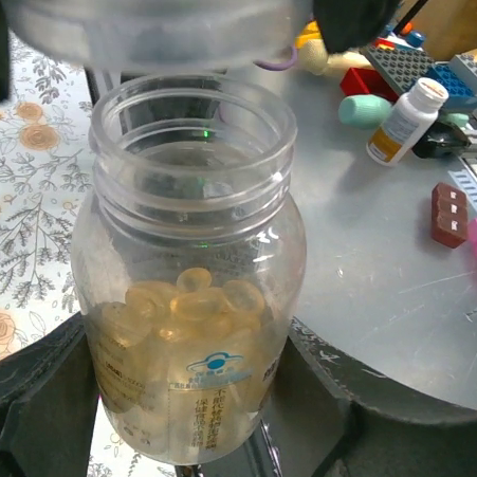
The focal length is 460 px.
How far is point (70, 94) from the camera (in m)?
0.529
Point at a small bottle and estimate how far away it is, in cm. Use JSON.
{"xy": [415, 111], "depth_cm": 53.4}
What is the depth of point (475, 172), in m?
0.651
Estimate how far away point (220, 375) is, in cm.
9.3
